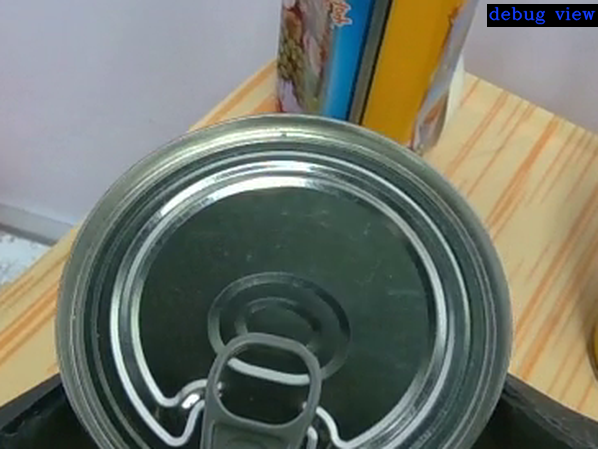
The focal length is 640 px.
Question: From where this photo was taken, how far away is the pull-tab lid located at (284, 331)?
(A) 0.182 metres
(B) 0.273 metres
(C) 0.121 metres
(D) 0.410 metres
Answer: C

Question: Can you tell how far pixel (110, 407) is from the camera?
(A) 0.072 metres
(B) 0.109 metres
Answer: B

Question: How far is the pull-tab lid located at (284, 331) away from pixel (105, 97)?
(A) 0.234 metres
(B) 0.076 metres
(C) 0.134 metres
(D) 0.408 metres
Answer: D

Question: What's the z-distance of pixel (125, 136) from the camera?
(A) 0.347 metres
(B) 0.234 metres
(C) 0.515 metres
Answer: C

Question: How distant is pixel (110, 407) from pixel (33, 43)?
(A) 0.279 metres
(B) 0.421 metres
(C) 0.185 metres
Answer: B

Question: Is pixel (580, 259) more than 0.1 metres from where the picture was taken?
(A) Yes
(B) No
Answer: A

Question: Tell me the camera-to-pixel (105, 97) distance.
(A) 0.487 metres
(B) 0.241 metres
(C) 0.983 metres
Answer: A

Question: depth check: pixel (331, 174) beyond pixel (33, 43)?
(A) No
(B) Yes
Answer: A

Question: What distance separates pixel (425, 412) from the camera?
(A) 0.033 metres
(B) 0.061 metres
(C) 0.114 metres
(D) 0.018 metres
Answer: C

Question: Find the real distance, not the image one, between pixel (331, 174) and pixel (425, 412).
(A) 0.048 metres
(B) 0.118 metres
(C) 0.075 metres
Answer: A

